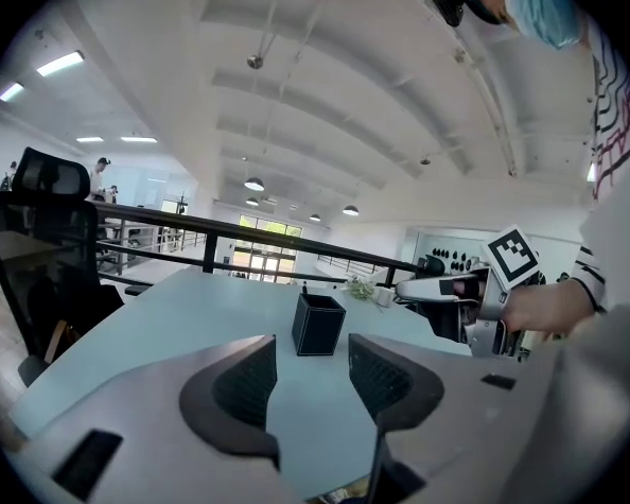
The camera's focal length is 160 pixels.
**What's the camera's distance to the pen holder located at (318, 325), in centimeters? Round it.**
32 cm

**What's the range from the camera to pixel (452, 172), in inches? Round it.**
137 in

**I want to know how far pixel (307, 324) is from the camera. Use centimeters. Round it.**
31 cm

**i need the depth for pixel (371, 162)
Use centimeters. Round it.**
445 cm

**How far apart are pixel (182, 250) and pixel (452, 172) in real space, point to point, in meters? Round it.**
8.15 m

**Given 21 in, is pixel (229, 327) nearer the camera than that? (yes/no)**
yes

